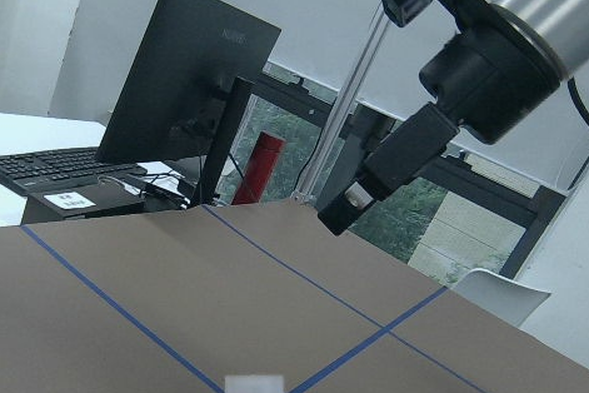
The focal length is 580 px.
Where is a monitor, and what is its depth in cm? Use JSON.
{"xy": [201, 54], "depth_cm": 107.2}
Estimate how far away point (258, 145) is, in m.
1.38
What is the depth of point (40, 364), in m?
0.53
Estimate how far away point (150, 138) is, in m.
1.07
